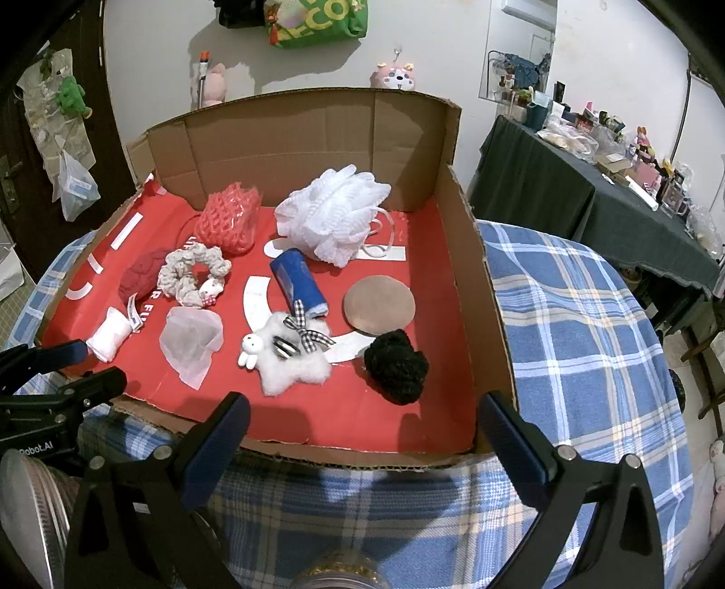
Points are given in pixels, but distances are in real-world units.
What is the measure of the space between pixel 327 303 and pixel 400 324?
5.6 cm

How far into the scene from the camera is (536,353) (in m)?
0.190

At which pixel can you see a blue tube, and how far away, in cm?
(297, 283), 20.6 cm

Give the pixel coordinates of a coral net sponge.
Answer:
[231,218]

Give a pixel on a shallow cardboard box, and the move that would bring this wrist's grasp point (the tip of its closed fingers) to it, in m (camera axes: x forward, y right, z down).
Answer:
[480,272], offset (0.016, 0.065, -0.060)

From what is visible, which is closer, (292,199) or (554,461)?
(554,461)

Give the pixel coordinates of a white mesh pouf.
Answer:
[333, 220]

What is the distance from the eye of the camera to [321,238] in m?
0.208

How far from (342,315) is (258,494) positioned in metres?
0.138

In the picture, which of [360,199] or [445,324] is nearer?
[445,324]

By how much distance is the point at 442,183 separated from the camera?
235 mm

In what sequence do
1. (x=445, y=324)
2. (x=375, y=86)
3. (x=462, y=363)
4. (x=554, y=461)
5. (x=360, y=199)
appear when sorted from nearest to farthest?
(x=554, y=461) < (x=462, y=363) < (x=445, y=324) < (x=360, y=199) < (x=375, y=86)

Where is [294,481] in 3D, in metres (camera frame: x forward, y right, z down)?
(0.133, -0.038, 0.094)

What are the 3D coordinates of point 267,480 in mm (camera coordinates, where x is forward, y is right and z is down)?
(131, -55, 94)

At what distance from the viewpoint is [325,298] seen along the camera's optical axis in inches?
8.04

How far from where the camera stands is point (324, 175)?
0.213 metres

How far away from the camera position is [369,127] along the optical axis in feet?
0.735

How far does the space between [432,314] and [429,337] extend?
0.019 meters

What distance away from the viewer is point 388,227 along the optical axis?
27.9 cm

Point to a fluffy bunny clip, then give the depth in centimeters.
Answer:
(290, 358), 17.1 centimeters

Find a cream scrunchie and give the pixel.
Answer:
[192,270]

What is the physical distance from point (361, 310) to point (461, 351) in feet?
0.255

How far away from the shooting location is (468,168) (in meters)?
1.040
